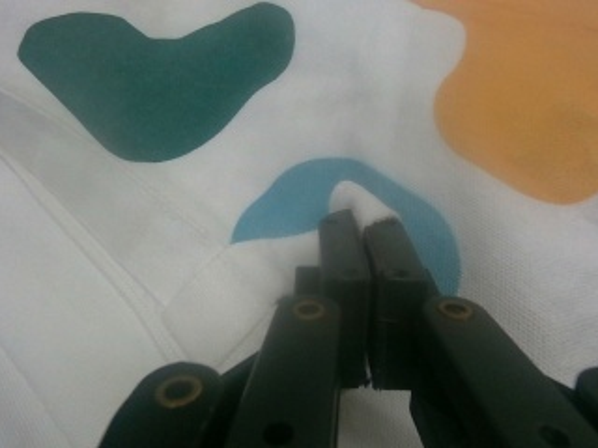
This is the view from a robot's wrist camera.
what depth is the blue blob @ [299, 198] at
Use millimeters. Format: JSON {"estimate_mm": 108}
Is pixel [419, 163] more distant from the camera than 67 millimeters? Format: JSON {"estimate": true}
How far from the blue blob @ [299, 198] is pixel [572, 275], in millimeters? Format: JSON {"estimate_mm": 64}
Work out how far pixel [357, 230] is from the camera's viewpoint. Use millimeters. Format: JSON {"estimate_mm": 94}
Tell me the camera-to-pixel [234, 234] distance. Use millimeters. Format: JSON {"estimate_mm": 106}
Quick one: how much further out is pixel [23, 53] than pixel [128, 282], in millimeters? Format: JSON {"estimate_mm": 71}
